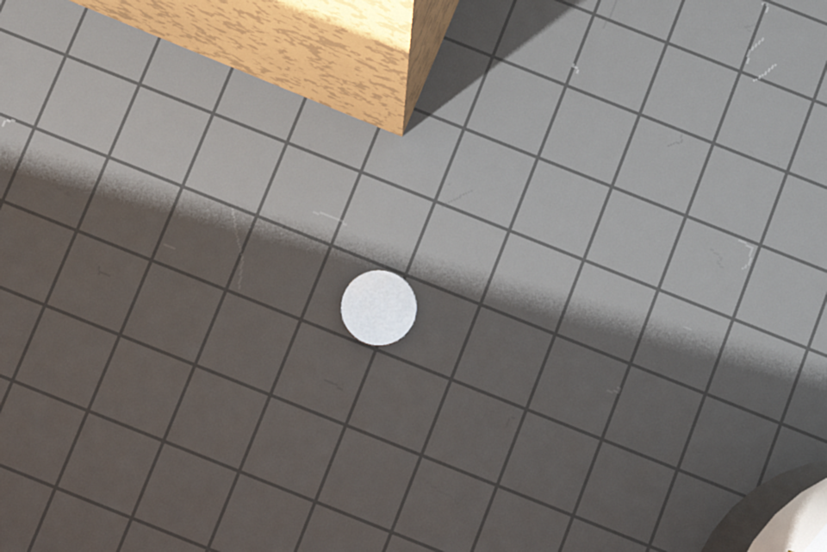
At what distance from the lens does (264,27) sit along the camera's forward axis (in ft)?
1.056

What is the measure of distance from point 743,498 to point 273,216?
138 millimetres

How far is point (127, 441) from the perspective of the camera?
0.364m

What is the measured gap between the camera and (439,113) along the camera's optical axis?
1.233 feet

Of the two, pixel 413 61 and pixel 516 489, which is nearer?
pixel 413 61

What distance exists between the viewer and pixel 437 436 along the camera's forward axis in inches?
14.42

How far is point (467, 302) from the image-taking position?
370 millimetres

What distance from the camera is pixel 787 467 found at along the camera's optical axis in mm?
368

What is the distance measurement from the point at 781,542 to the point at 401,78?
0.127 m

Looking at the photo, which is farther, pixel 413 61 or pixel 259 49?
pixel 259 49

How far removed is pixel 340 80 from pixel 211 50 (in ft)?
0.141

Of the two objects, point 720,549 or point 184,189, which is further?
point 184,189

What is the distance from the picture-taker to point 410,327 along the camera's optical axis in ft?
1.204

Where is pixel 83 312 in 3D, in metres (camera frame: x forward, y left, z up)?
(0.368, 0.083, -0.009)

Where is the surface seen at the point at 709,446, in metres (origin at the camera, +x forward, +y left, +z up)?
(0.368, -0.074, -0.043)

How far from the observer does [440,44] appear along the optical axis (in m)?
0.377

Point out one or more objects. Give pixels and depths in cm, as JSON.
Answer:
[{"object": "coin", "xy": [378, 308], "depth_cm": 36.7}]
